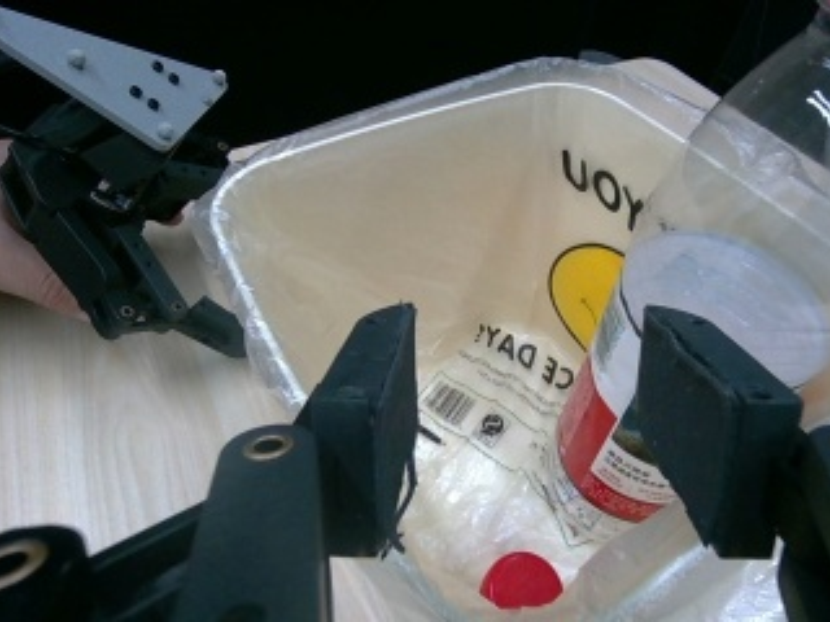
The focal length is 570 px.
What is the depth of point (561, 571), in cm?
23.3
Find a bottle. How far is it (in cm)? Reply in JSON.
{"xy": [761, 234], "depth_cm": 12.6}
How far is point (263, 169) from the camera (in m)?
0.17
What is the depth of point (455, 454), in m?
0.26
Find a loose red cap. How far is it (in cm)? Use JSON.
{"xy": [520, 579], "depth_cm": 22.8}
